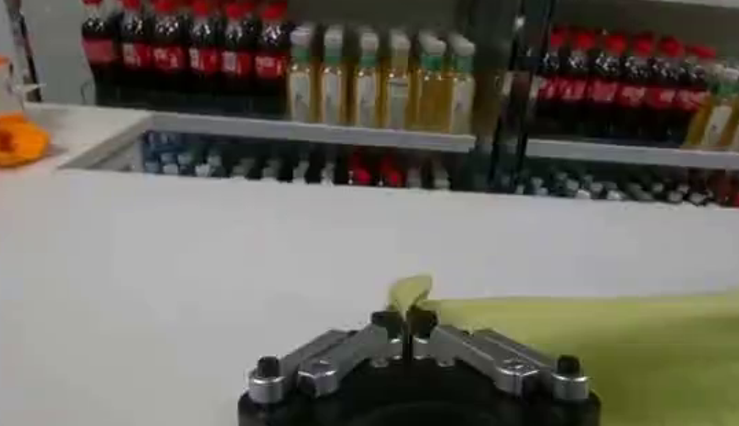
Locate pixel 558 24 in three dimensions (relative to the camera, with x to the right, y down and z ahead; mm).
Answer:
(521, -520, 1227)

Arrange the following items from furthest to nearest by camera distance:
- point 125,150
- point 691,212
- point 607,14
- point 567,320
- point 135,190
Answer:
point 607,14 → point 125,150 → point 691,212 → point 135,190 → point 567,320

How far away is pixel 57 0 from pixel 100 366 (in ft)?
4.49

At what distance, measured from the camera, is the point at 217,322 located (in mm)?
310

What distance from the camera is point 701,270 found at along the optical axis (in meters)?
0.43

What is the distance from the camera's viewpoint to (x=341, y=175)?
3.741 ft

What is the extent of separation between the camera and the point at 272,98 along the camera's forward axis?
101.9 centimetres

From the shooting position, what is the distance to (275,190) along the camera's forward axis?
51.3 cm

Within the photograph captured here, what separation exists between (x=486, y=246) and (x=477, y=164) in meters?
0.63

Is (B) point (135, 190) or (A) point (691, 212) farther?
(A) point (691, 212)

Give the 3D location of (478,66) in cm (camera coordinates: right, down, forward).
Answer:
(25.1, -33.5, 102.9)

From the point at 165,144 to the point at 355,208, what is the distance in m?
0.90

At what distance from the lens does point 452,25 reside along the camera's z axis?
1.22m

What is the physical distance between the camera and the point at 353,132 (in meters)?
1.01

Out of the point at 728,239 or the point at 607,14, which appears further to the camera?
the point at 607,14

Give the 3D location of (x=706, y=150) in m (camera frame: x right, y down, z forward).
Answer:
(0.825, -0.153, 1.085)

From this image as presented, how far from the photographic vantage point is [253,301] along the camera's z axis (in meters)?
0.33

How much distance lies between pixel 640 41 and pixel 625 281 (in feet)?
2.81

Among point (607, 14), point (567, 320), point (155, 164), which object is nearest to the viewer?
point (567, 320)

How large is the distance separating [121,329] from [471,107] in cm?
89.6

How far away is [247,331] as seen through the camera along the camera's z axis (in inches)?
11.97

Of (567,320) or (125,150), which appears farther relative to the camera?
(125,150)

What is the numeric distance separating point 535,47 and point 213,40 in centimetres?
65.8
